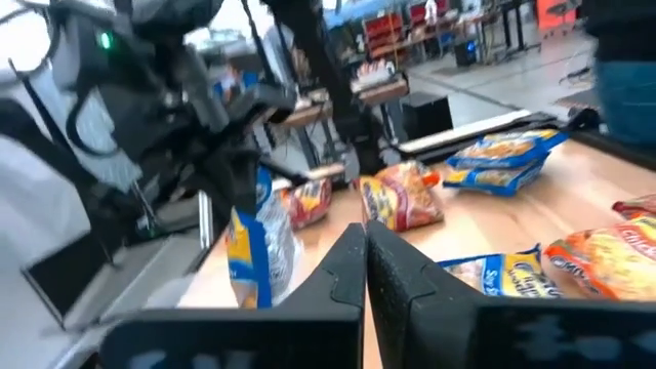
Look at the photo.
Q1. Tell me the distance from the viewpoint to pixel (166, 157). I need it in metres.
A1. 0.31

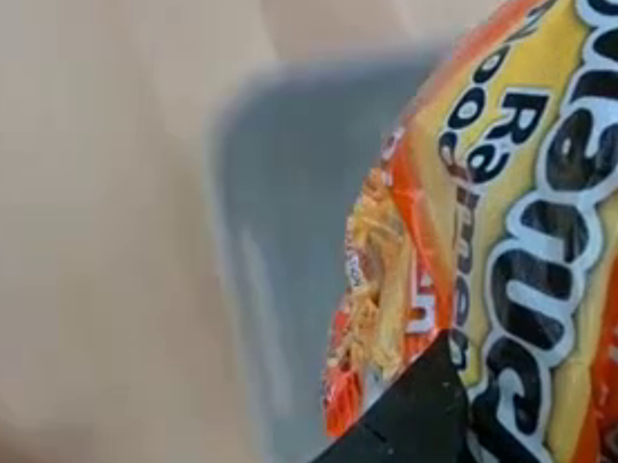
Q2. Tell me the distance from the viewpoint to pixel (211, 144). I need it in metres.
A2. 0.28

